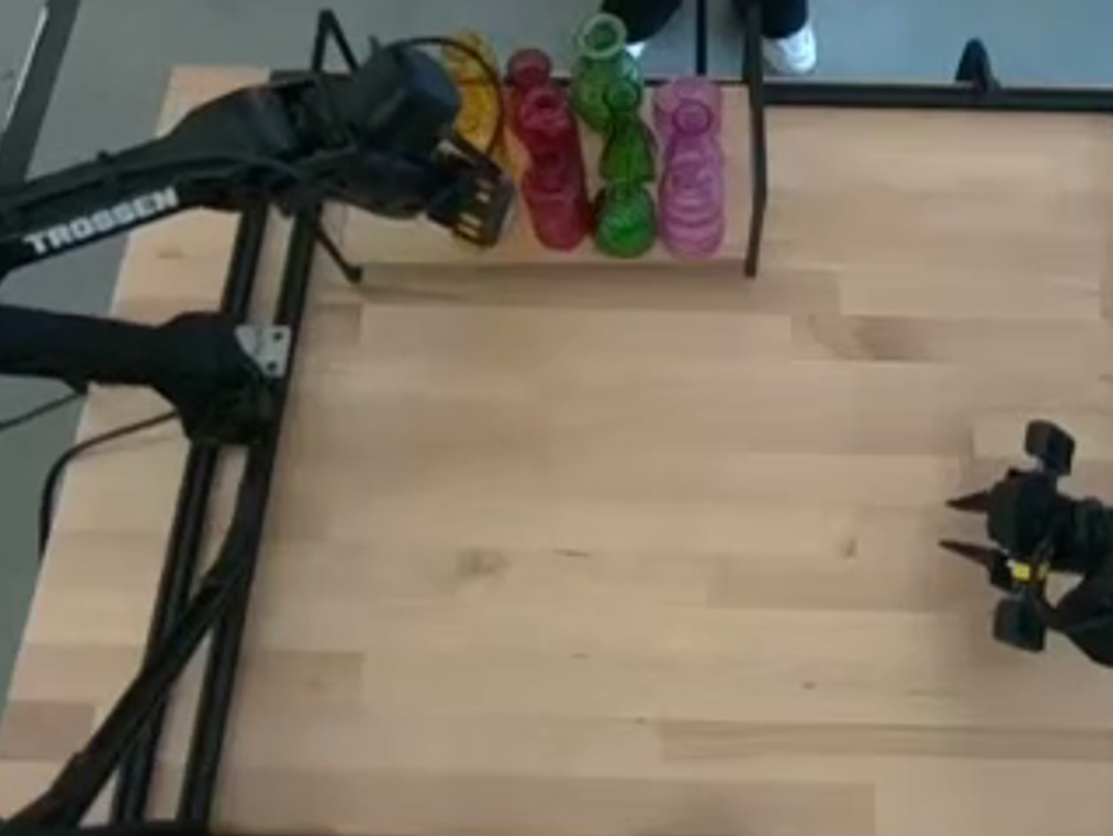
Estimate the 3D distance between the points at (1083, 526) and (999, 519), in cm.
6.8
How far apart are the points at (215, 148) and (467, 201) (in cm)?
20.3
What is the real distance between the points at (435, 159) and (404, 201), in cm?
4.2
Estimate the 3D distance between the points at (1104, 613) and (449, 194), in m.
0.581
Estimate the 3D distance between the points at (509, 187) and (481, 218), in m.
0.033
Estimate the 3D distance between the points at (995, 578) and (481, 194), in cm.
51.3
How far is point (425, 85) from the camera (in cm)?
78.6
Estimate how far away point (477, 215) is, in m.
0.879
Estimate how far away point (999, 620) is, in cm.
87.0
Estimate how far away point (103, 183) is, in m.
0.708
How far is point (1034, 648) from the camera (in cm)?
87.5
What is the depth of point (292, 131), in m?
0.753
